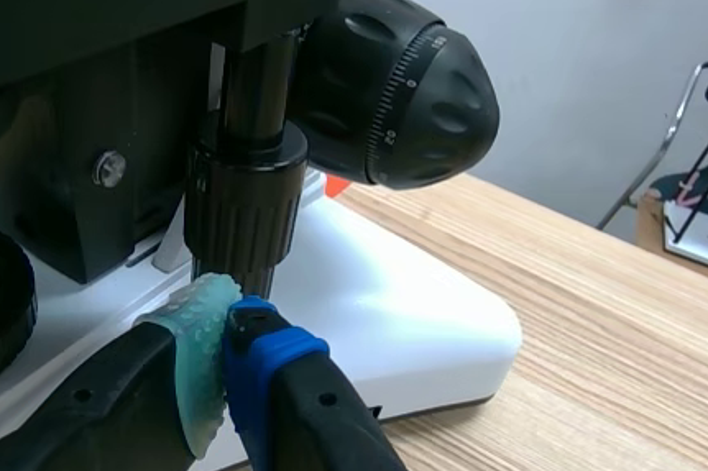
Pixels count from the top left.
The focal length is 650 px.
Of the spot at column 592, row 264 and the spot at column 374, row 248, the spot at column 592, row 264 is lower.
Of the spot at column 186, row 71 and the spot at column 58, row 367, the spot at column 58, row 367 is lower.
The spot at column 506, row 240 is 0.0 cm above the table.
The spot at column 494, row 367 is 3.1 cm above the table.
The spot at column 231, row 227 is 11.6 cm above the table.
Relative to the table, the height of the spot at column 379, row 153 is 11.7 cm.
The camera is 20.4 cm above the table.
